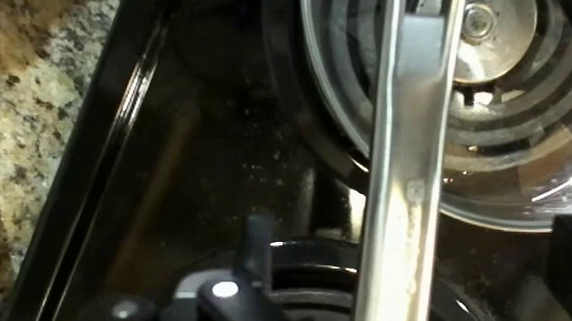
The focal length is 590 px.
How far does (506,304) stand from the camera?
30.8 centimetres

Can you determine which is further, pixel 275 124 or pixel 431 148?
pixel 275 124

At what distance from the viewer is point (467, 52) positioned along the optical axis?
0.262 meters

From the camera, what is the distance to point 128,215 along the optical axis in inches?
11.53

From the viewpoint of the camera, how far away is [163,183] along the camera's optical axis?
28.9cm

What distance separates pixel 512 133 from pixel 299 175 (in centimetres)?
10.1

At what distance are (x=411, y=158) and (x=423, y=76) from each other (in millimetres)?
23

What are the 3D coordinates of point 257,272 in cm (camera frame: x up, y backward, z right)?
(-2.4, -12.9, -0.6)

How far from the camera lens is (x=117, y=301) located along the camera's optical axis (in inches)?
4.35

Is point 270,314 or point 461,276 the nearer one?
point 270,314

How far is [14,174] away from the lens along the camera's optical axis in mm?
345

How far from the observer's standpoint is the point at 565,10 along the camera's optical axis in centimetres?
18.7

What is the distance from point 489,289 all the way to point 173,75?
0.635 feet

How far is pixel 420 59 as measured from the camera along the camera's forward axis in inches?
6.42

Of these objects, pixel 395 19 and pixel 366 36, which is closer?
pixel 395 19

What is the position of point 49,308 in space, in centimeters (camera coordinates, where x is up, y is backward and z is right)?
(-7.5, -30.0, -11.9)

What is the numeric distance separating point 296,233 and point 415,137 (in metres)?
0.140

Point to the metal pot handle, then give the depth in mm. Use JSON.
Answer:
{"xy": [405, 175], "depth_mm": 171}
